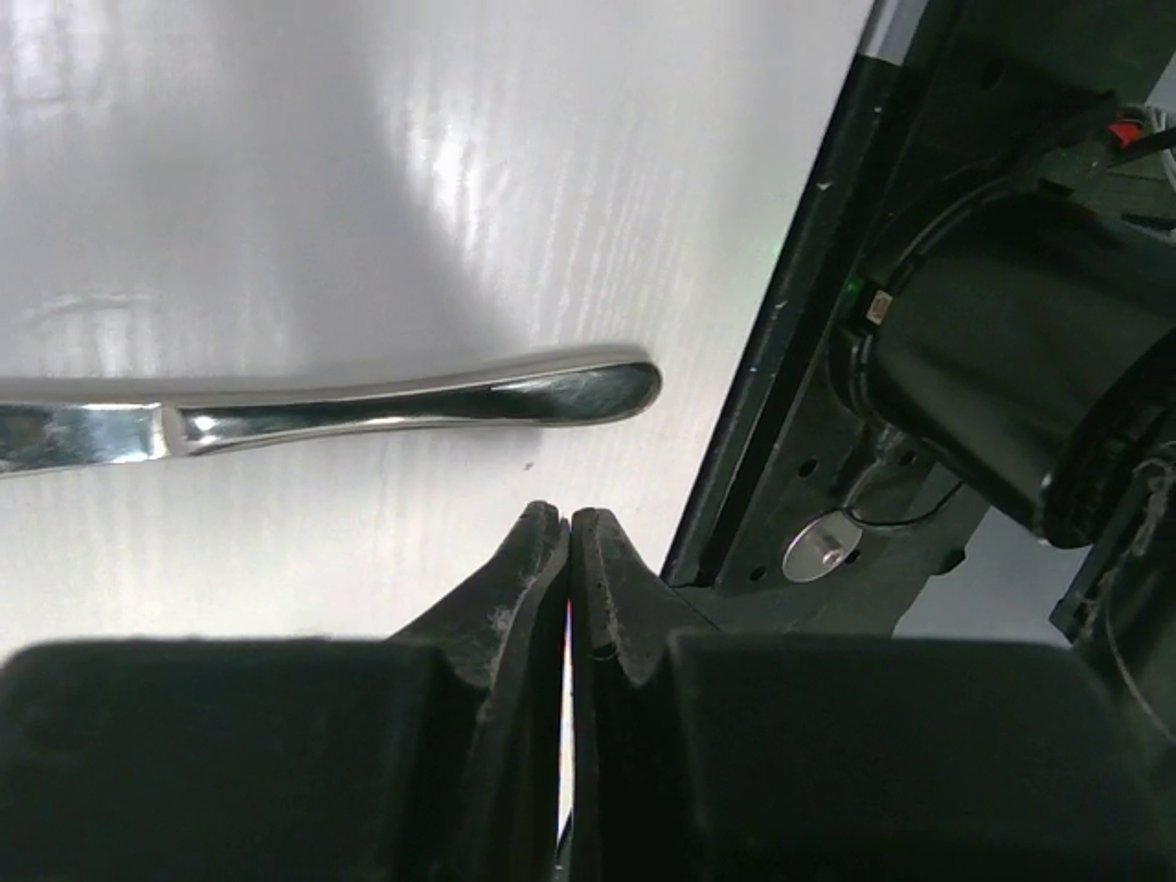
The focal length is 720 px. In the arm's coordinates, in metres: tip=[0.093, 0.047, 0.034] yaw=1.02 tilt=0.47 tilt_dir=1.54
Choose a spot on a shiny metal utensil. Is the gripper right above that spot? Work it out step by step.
Shiny metal utensil: pixel (63, 430)
Where the gripper would land: (531, 460)
Gap right in the picture ≈ -0.083 m
Gap up in the picture ≈ 0.034 m
Picture right, in the arm's axes = (cos(yaw), sin(yaw)) = (cos(1.02), sin(1.02)) = (0.523, 0.852)
Picture up, in the arm's axes = (-sin(yaw), cos(yaw)) = (-0.852, 0.523)
Move = gap right × picture right + gap up × picture up = -0.083 × (0.523, 0.852) + 0.034 × (-0.852, 0.523) = (-0.072, -0.053) m
Goal = tip + move = (0.093, 0.047) + (-0.072, -0.053) = (0.021, -0.006) m
Distance to move = √((-0.072)² + (-0.053)²) = 0.089 m
Lined up (within 0.02 m)? 0.089 ≥ 0.02, so no
